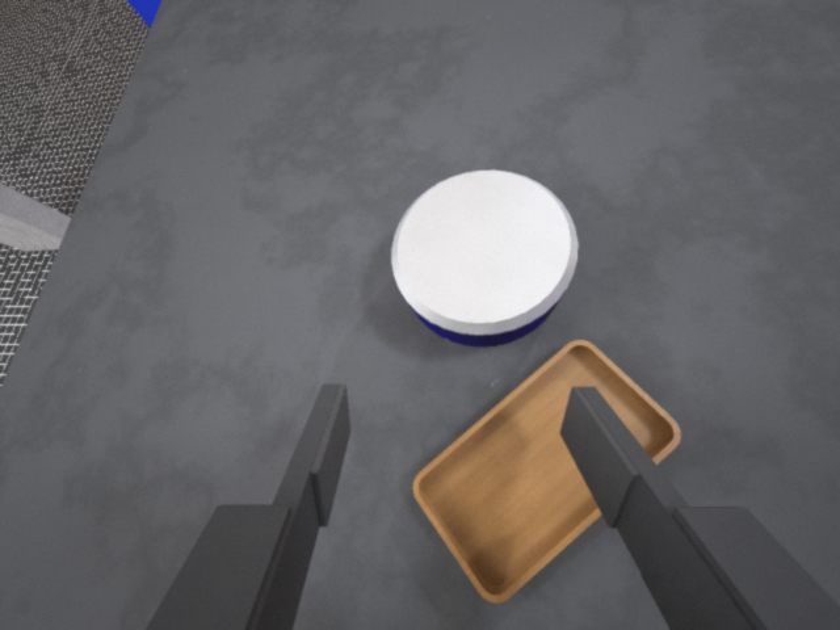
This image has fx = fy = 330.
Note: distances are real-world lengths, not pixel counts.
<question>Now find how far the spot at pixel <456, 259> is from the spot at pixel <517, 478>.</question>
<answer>Roughly 10.2 centimeters.</answer>
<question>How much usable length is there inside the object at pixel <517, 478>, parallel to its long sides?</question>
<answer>Roughly 10.1 centimeters.</answer>
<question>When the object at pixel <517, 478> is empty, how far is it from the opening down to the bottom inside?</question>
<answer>Roughly 0.8 centimeters.</answer>
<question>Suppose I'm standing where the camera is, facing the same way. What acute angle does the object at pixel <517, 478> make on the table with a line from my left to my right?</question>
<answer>Roughly 39°.</answer>
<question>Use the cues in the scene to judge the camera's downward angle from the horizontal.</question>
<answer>Roughly 69°.</answer>
